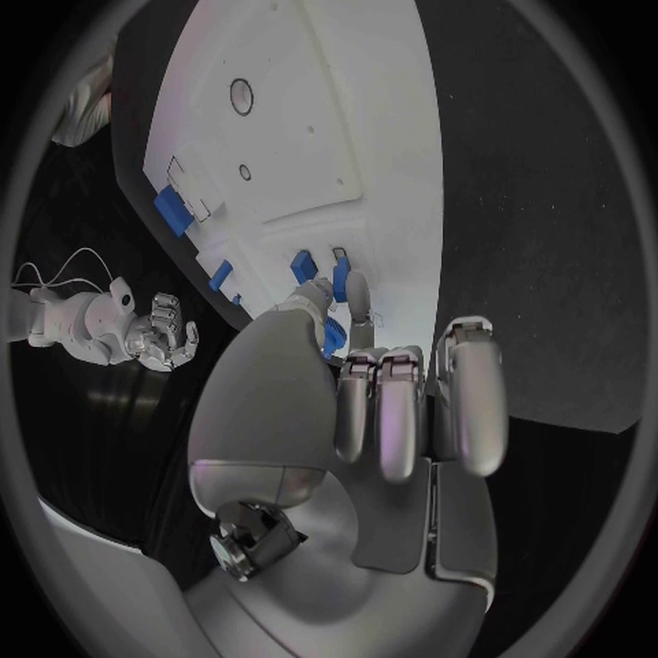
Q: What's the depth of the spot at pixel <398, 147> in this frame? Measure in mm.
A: The depth is 78 millimetres.
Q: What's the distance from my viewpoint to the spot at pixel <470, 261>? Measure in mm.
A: Roughly 107 millimetres from the viewpoint.
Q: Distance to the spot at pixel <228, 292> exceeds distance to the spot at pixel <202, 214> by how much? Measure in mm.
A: It's 154 millimetres farther away.
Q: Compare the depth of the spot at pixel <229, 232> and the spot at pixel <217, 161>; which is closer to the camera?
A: The spot at pixel <217, 161> is closest.
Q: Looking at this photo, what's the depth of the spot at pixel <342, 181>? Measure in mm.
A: The camera is 100 millimetres from the spot at pixel <342, 181>.
